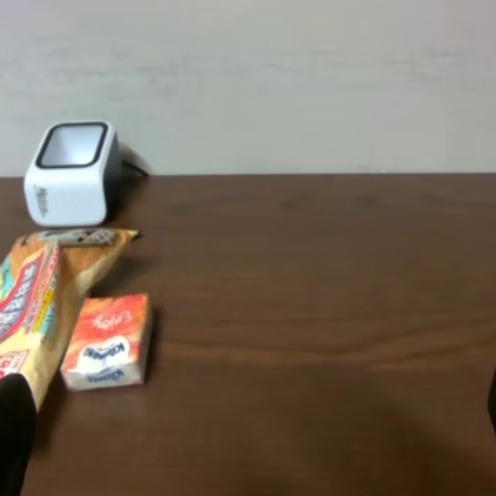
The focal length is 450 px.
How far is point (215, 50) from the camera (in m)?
0.537
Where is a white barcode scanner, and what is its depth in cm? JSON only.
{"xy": [70, 179], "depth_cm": 47.9}
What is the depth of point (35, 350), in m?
0.281
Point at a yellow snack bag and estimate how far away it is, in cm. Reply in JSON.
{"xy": [10, 338], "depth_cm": 29.6}
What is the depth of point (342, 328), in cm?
34.7
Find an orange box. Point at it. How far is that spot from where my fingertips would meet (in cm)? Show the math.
Where the fingertips would meet: pixel (251, 410), depth ≈ 9.5 cm
Orange box: pixel (105, 360), depth ≈ 29.3 cm
Forward = object depth − fingertip depth = 29.3 − 9.5 = 19.8 cm
Right of the fingertips ≈ -9.6 cm
Down from the fingertips ≈ 4.0 cm
Straight-line distance = √(forward² + right² + down²) = √(19.8² + (-9.6)² + 4.0²) = 22.4 cm
